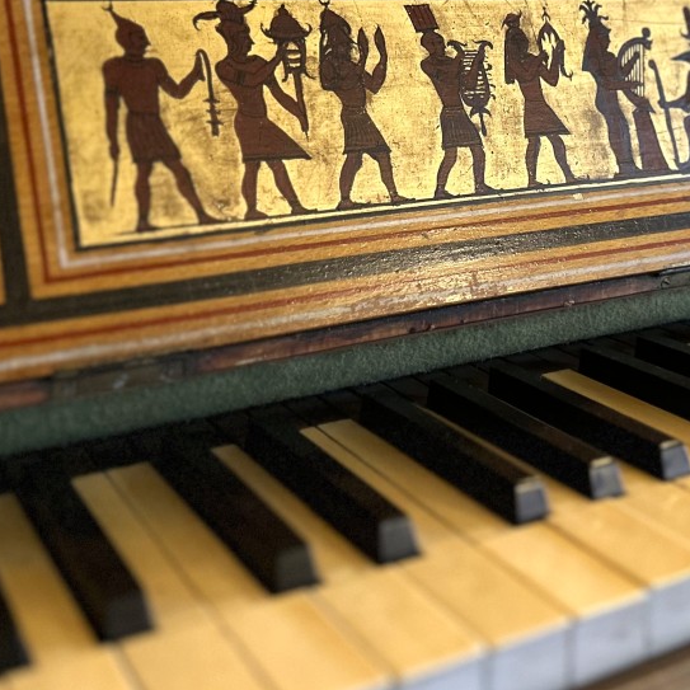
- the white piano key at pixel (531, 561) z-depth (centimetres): 45
